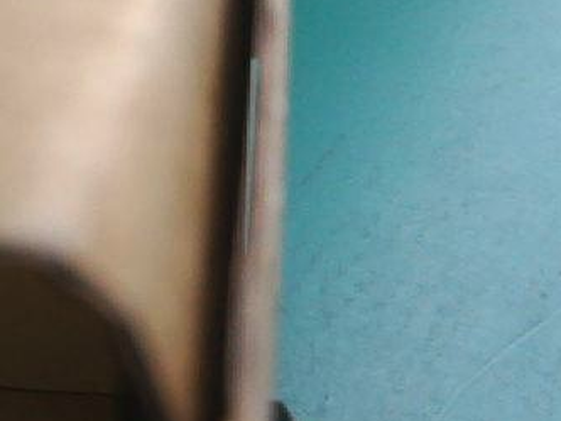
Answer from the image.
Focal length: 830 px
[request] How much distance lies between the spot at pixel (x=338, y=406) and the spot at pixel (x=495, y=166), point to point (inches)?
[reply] About 3.8 inches.
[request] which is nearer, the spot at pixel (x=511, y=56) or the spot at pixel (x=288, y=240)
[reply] It looks like the spot at pixel (x=288, y=240) is nearer.
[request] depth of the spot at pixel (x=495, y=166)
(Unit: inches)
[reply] Estimated at 10.8 inches.
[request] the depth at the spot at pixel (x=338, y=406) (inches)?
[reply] 9.2 inches from the camera.
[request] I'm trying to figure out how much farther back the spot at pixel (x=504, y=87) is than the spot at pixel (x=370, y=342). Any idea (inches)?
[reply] 2.0 inches farther.
